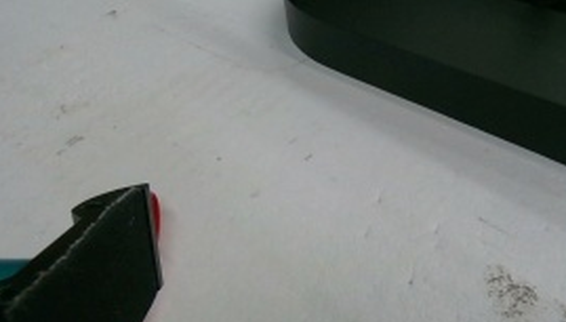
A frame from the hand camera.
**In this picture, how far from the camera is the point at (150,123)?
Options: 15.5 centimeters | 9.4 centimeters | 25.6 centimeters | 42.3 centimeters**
25.6 centimeters

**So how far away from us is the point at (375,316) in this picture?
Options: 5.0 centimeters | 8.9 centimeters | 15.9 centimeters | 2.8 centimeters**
15.9 centimeters

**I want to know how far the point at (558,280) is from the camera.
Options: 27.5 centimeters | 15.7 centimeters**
15.7 centimeters

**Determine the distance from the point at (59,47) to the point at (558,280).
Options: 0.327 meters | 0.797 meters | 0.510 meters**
0.327 meters

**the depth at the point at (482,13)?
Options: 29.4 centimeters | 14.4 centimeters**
29.4 centimeters

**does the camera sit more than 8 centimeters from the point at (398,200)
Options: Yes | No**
Yes

